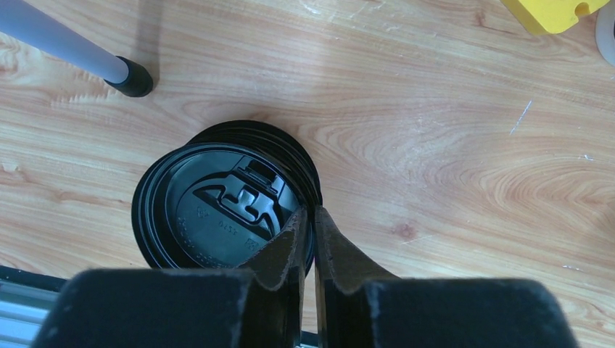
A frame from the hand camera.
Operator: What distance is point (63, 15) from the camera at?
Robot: Approx. 18.2 centimetres.
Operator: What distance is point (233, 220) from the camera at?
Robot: Approx. 16.3 centimetres.
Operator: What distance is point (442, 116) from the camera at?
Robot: Approx. 19.6 centimetres.
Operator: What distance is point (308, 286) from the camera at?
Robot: Approx. 24.9 centimetres.
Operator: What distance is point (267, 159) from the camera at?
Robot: Approx. 15.1 centimetres.
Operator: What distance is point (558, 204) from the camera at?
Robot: Approx. 21.5 centimetres.
